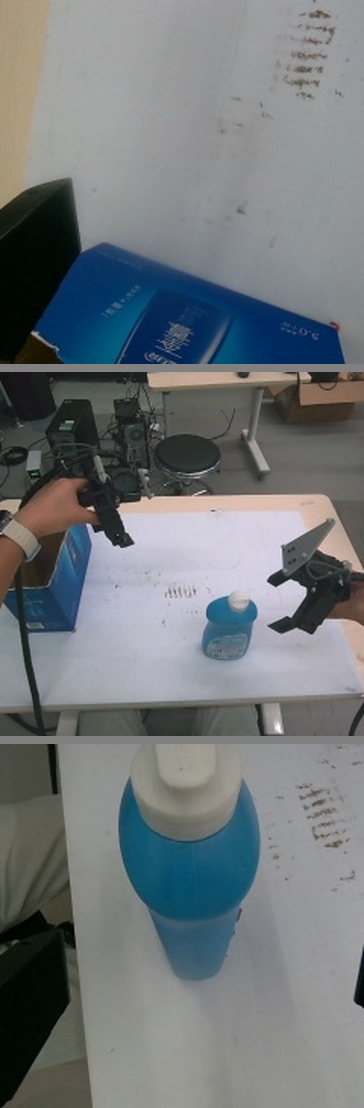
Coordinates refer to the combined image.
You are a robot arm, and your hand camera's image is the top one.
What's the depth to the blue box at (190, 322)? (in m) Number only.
0.25
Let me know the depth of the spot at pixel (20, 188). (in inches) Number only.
16
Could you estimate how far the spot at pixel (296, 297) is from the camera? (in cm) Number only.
30
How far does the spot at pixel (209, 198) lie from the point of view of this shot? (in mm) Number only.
314
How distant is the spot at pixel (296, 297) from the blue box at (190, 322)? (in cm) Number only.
11
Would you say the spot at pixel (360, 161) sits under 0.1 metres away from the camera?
no
